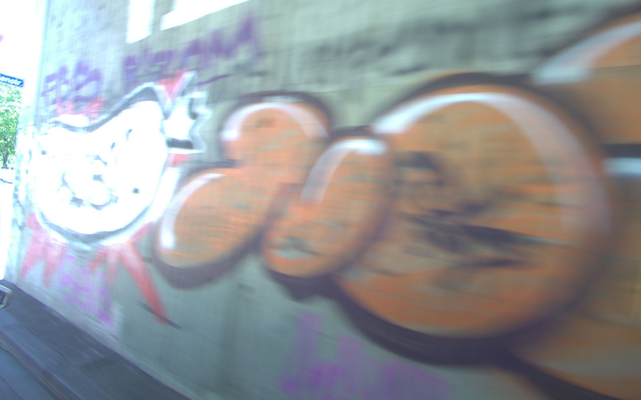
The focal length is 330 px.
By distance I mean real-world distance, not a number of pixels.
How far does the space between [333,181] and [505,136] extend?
0.83 m

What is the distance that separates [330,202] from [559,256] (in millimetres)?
1024

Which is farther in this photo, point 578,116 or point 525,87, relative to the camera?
point 525,87

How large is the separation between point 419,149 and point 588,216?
641 mm

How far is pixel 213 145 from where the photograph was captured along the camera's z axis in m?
2.28

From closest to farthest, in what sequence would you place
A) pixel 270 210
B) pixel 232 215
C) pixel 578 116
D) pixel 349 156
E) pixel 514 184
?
1. pixel 578 116
2. pixel 514 184
3. pixel 349 156
4. pixel 270 210
5. pixel 232 215

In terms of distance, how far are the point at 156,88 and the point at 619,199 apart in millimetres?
2922

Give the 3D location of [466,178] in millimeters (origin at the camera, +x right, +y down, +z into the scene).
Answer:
(572, -117, 1304)

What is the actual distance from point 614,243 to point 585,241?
0.08m

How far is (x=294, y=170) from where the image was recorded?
1.93 meters

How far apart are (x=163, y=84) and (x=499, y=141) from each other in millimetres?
2451

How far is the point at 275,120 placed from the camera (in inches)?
78.0

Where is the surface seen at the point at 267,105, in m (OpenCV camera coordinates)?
(-0.34, -0.62, 2.04)

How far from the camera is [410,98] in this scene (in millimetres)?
1421

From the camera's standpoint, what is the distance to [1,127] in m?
37.5

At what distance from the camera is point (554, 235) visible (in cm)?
119

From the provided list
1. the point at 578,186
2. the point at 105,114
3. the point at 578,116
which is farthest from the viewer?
the point at 105,114

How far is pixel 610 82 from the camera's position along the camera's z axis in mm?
1078

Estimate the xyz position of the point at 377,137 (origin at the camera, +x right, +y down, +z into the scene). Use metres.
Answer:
(0.26, -0.31, 1.51)

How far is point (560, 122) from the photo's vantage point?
46.0 inches

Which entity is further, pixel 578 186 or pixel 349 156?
pixel 349 156

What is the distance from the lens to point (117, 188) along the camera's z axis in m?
2.89

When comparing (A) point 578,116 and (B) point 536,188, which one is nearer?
(A) point 578,116
